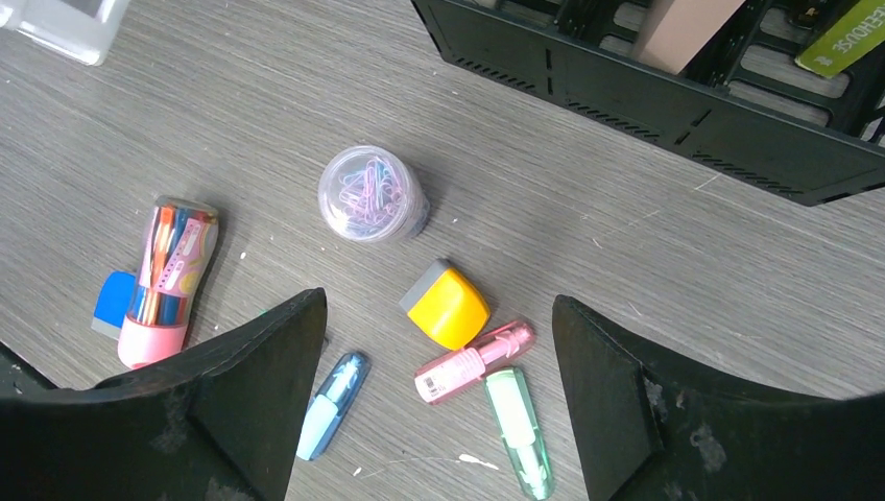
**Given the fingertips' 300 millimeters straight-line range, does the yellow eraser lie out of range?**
no

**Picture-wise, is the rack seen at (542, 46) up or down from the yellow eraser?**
up

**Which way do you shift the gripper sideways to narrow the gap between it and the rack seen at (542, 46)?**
right

